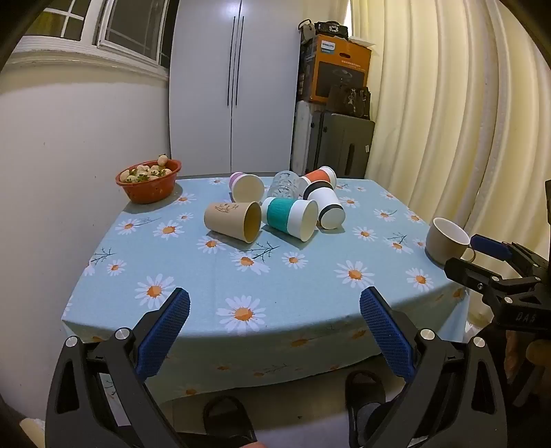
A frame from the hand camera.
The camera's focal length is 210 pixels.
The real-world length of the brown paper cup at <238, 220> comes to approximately 10 cm.
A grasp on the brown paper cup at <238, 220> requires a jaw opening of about 6 cm.
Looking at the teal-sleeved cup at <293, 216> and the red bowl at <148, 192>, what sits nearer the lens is the teal-sleeved cup.
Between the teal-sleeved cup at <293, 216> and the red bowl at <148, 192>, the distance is 35 cm.
